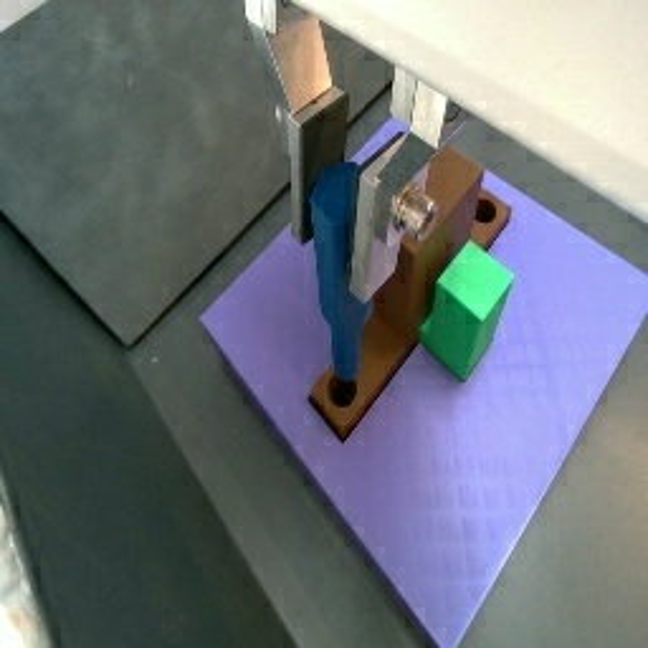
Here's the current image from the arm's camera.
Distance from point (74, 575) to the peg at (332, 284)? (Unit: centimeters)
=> 13.9 cm.
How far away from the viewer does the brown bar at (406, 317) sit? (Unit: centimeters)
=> 23.8 cm.
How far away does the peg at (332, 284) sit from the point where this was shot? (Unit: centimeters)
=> 15.5 cm.
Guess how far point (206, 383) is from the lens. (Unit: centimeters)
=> 33.9 cm.
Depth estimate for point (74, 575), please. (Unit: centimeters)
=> 16.2 cm.
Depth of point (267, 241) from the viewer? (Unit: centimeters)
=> 39.6 cm.
